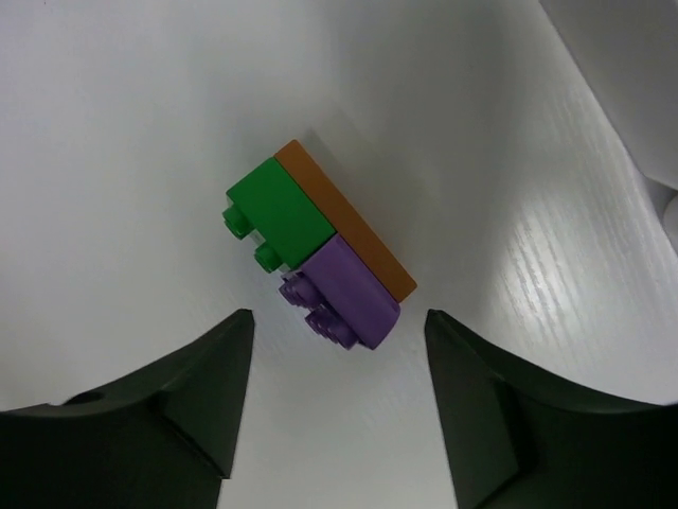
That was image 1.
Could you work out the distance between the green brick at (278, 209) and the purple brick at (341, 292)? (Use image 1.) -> Approximately 1.3 inches.
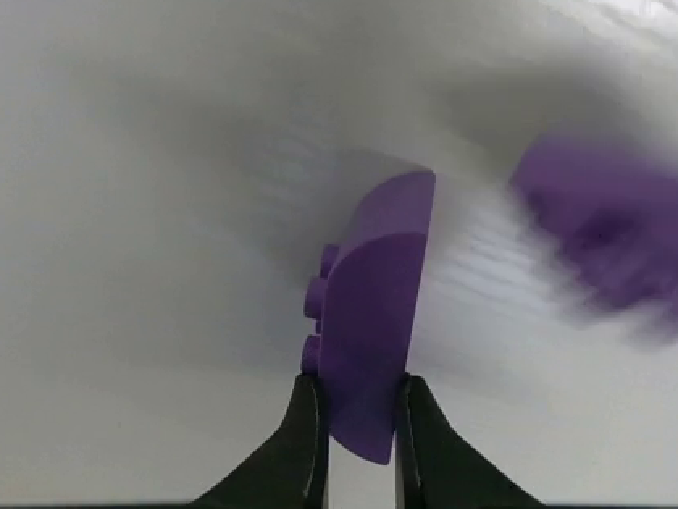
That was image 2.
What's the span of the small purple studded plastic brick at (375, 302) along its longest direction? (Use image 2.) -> I'd put the small purple studded plastic brick at (375, 302) at 2.3 inches.
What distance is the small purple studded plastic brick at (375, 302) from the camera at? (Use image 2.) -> It's roughly 5.0 inches from the lens.
